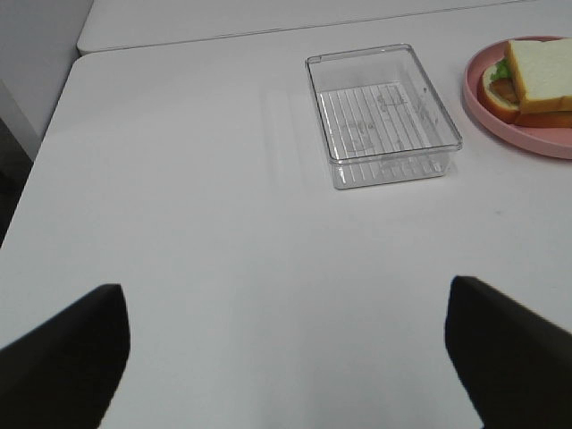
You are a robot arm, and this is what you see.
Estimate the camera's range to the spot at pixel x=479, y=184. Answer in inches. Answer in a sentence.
The distance between the lens and the spot at pixel x=479, y=184 is 18.2 inches.

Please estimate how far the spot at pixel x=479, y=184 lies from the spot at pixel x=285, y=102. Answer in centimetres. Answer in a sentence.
The vector from the spot at pixel x=479, y=184 to the spot at pixel x=285, y=102 has a length of 25.6 centimetres.

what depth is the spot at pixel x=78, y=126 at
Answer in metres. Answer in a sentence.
The camera sees the spot at pixel x=78, y=126 at a depth of 0.572 metres.

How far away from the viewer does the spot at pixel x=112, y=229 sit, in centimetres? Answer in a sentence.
Along the camera's viewing axis, the spot at pixel x=112, y=229 is 45.8 centimetres out.

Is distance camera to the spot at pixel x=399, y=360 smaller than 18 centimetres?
no

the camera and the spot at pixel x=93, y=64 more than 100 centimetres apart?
no

